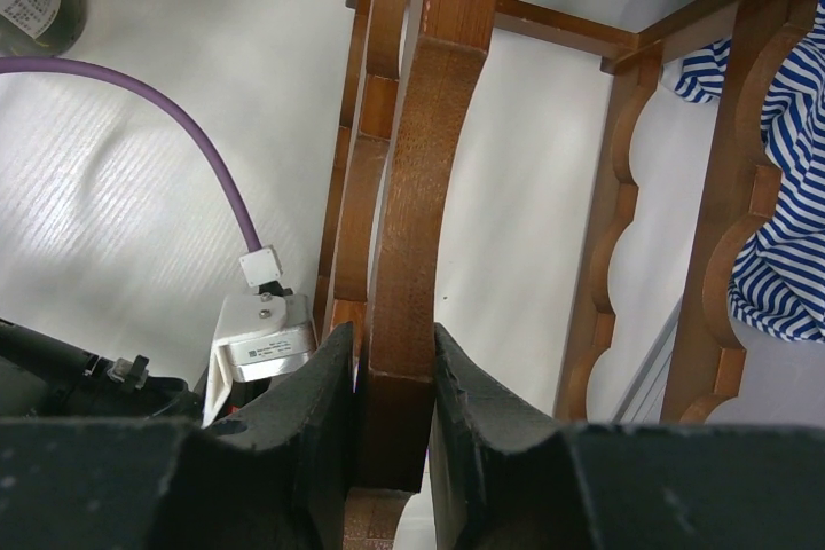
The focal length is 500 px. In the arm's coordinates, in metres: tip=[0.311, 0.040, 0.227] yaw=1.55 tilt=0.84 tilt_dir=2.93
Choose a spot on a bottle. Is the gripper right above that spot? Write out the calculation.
Bottle: pixel (7, 28)
Spot straight below the gripper: (357, 304)
Gap right in the image ≈ -0.175 m
Gap up in the image ≈ 0.141 m
Image right, in the arm's axes = (cos(yaw), sin(yaw)) = (cos(1.55), sin(1.55)) = (0.021, 1.000)
Image up, in the arm's axes = (-sin(yaw), cos(yaw)) = (-1.000, 0.021)
Move = gap right · image right + gap up · image up = -0.175 · (0.021, 1.000) + 0.141 · (-1.000, 0.021) = (-0.145, -0.172) m
Target = tip + move = (0.311, 0.040) + (-0.145, -0.172) = (0.166, -0.132) m
Distance to move = √((-0.145)² + (-0.172)²) = 0.225 m
Lined up (within 0.02 m)? 0.225 ≥ 0.02, so no
